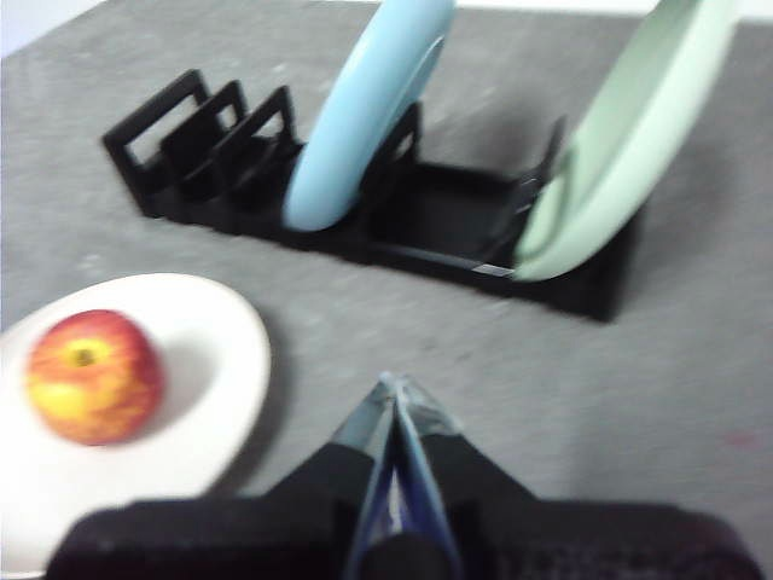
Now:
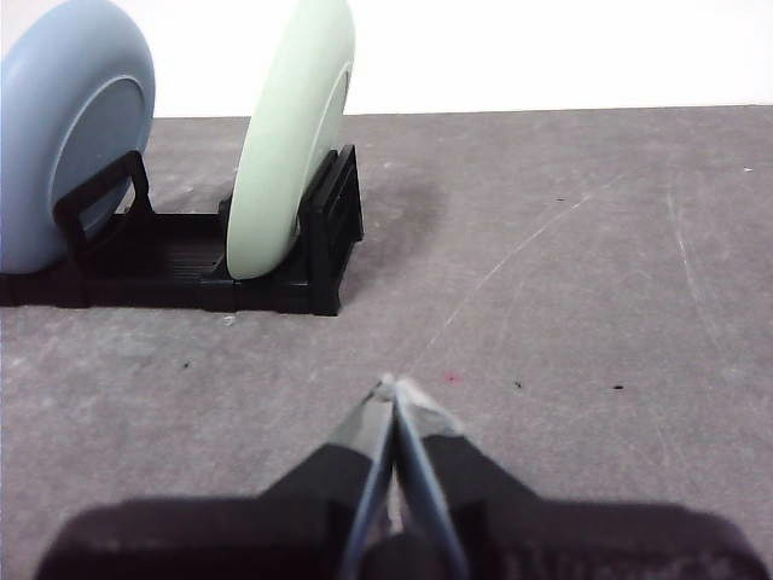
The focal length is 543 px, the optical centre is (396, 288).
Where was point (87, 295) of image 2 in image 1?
[369, 256]
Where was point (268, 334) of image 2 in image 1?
[540, 334]
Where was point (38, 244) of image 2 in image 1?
[338, 215]
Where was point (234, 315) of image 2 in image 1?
[508, 302]
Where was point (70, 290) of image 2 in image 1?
[356, 250]
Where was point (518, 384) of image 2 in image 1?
out of view
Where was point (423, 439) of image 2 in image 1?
on the gripper
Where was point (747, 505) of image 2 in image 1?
out of view
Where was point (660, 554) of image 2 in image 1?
on the gripper
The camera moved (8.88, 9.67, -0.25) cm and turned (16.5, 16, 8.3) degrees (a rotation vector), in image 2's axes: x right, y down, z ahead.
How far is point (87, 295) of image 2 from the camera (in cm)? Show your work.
Same point in image 1: (369, 256)
Lens distortion: small
Corrected for the turn = (369, 256) rotated by (-16.5, -16, -8.3) degrees = (214, 434)
Disparity in y = 434 - 295 = 139 px
Pixels from centre = 434 - 288 = 146 px
Depth = (focal length · move down - pixels from centre · move ahead) / disparity = (543 · 9.67 - 146 · (-0.25)) / 139 = (5250.81 - (-36.5)) / 139 = 5287.31 / 139 = 38.0 cm
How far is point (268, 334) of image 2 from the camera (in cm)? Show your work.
Same point in image 1: (540, 334)
Lens distortion: small
Corrected for the turn = (540, 334) rotated by (-16.5, -16, -8.3) degrees = (406, 484)
Disparity in y = 484 - 334 = 150 px
Pixels from centre = 484 - 288 = 196 px
Depth = (focal length · move down - pixels from centre · move ahead) / disparity = (543 · 9.67 - 196 · (-0.25)) / 150 = (5250.81 - (-49)) / 150 = 5299.81 / 150 = 35.3 cm
